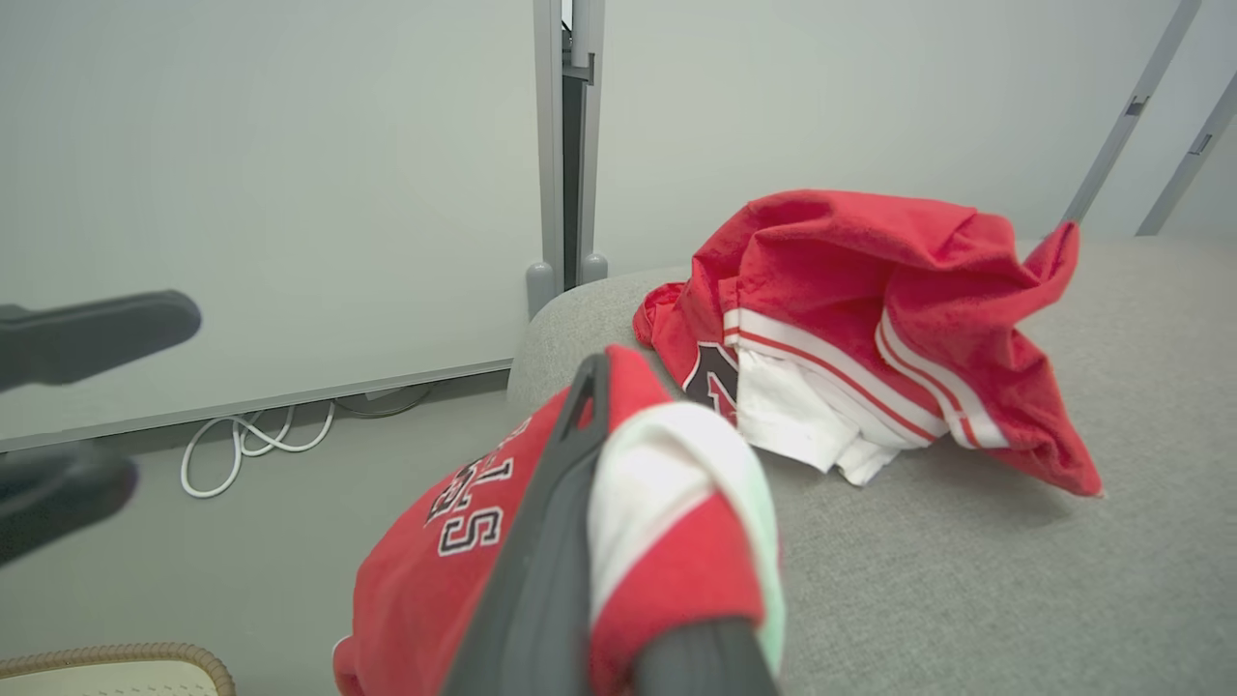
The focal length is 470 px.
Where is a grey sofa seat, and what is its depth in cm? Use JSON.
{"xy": [981, 586], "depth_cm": 18.2}
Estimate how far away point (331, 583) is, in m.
0.521
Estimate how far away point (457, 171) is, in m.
0.554
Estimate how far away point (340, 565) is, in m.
0.538
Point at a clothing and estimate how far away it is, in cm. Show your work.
Position in the image: (835, 332)
Endpoints: (633, 326), (1035, 347)
Span in pixels = √((1035 - 633)² + (347 - 326)²) = 403 px
True span ≈ 20.4 cm
Depth = focal length · true span / span in pixels = 470 · 20.4 / 403 = 23.8 cm
